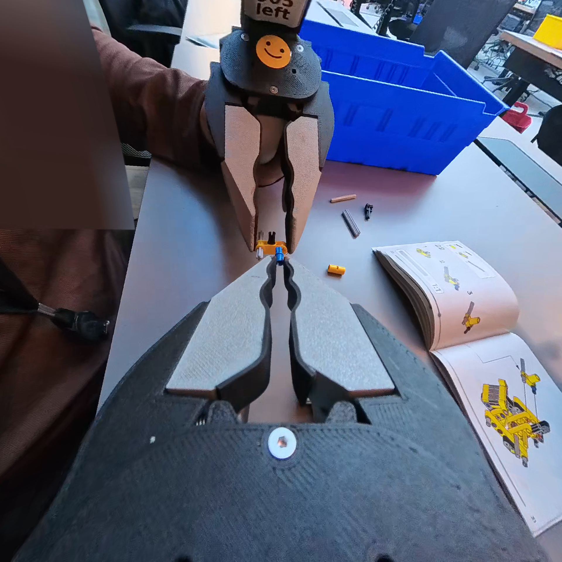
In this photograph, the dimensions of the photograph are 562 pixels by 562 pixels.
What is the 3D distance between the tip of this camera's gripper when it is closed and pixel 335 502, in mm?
123

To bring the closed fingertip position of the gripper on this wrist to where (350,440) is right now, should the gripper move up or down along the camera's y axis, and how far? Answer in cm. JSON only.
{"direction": "down", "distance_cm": 4.8}

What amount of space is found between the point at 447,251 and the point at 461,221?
110 millimetres

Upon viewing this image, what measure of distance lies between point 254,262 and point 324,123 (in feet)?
0.423

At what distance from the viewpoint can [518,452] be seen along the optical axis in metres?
0.174

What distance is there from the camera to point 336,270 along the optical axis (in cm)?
23.5

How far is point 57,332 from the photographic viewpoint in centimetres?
20.2

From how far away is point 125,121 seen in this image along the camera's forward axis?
27.2cm

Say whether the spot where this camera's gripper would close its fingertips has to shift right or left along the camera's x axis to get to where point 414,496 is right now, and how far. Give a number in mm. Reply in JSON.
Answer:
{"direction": "right", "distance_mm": 25}

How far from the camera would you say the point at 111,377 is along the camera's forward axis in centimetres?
16.1

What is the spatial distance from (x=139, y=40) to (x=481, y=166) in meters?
1.063

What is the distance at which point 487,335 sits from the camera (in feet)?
0.734

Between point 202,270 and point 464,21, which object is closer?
point 202,270

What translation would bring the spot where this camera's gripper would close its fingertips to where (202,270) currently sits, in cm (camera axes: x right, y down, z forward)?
(-7.2, 0.5, 6.5)

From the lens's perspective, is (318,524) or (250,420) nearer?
(318,524)

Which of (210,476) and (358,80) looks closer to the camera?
(210,476)

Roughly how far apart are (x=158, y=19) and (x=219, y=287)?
113.4 cm

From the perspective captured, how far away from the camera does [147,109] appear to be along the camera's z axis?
0.841 ft

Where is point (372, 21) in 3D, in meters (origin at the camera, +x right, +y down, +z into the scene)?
(1.439, -4.083, 3.710)

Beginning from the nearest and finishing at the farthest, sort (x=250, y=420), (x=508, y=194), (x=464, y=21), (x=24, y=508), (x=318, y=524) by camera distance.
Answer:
(x=318, y=524) < (x=250, y=420) < (x=24, y=508) < (x=508, y=194) < (x=464, y=21)

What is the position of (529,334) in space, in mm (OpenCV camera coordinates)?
(251, 54, 238)

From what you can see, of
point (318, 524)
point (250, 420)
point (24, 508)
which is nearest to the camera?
point (318, 524)

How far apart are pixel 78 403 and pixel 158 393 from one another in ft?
0.736

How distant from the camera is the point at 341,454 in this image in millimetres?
48

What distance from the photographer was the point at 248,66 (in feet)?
0.548

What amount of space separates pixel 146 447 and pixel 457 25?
1764mm

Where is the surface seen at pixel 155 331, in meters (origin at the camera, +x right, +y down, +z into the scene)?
(-0.097, 0.039, 0.182)
